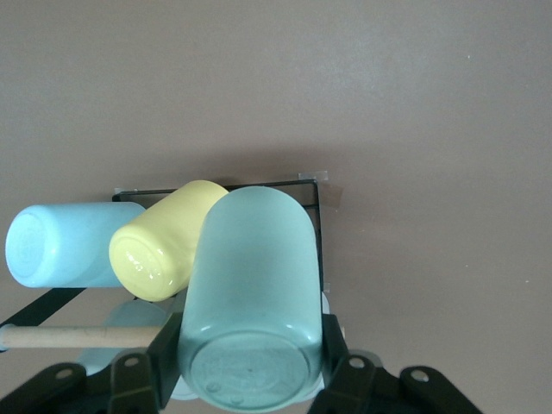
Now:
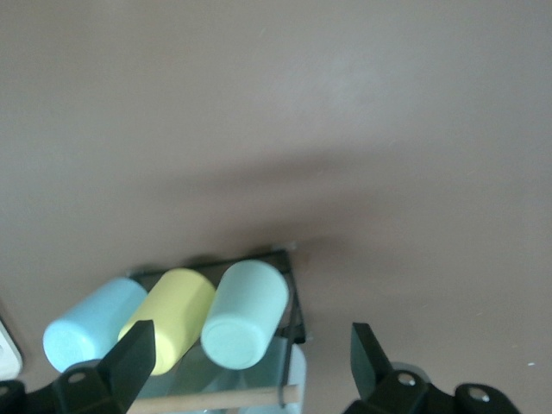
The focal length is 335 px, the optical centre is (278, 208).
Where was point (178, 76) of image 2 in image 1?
out of view
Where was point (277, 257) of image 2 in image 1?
[303, 187]
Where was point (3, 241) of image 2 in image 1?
out of view
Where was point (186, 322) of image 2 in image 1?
[198, 237]
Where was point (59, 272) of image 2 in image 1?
[31, 182]
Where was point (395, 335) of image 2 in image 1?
[424, 296]
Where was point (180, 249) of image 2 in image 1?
[186, 167]
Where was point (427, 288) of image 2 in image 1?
[472, 244]
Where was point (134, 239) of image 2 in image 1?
[130, 149]
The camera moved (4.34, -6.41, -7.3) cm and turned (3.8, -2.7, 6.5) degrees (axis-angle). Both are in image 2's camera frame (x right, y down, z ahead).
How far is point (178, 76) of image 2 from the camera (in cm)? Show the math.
Match in image 1: out of view, so can't triangulate
Estimated depth ~ 38.8 cm
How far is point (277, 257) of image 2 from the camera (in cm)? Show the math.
Match in image 1: (303, 187)
Lens distortion: small
Without the rotation = (303, 187) rotated by (-3.8, 2.7, -6.5) degrees = (318, 206)
Shift in y = 206 - 257 = -51 px
Pixels from centre = 206 - 208 = -2 px
Depth = (focal length * move down - pixels from centre * move ahead) / shift = (335 * (-6.41) - (-2) * (-7.3)) / (-51) = (-2147.35 - 14.6) / (-51) = -2161.95 / (-51) = 42.4 cm
